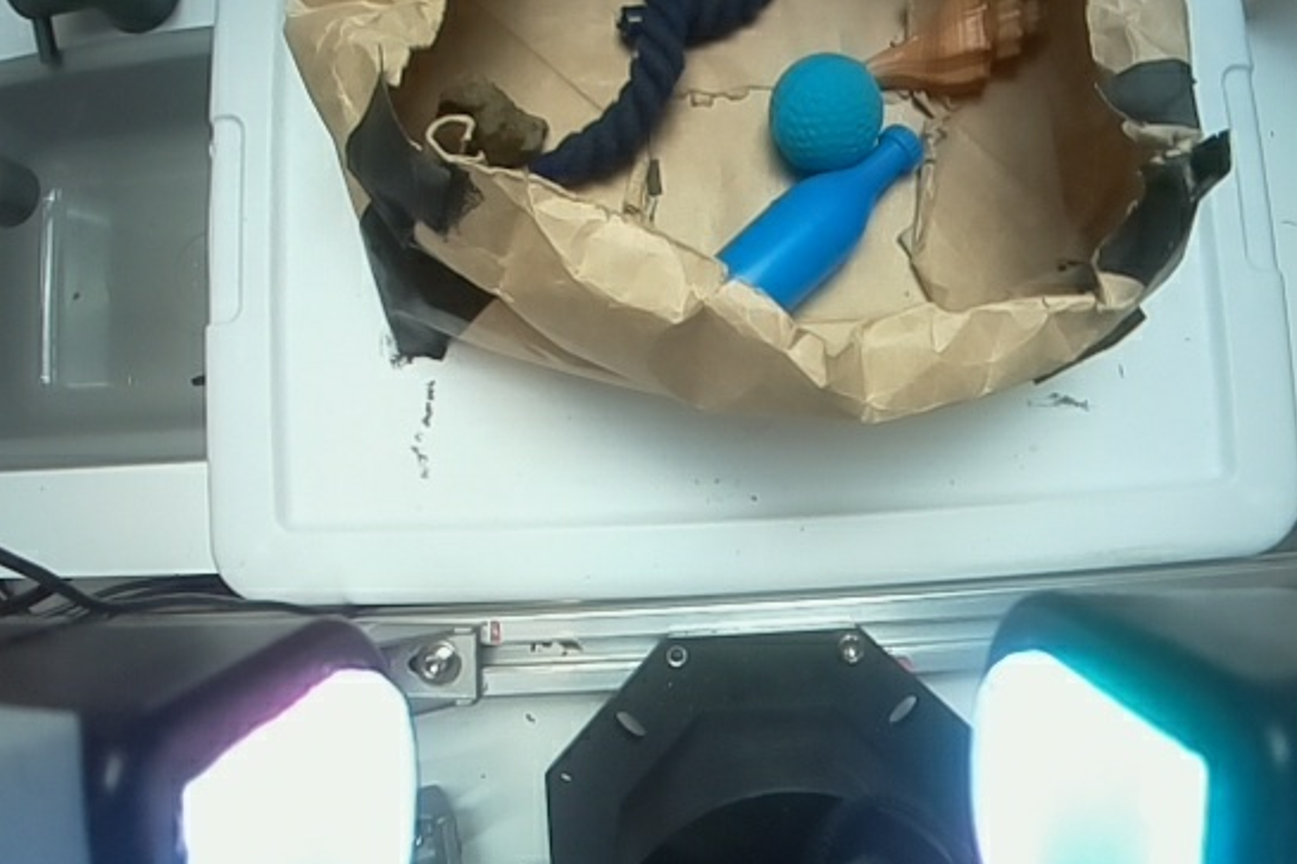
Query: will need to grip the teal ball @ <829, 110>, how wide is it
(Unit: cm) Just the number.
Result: 4.0
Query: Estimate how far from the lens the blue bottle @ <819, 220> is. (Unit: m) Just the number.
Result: 0.278
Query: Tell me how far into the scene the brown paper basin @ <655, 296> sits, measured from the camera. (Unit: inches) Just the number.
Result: 7.3
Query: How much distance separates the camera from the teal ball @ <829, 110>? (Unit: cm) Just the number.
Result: 27.5
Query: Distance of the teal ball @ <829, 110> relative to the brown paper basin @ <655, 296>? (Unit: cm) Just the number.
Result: 13.3
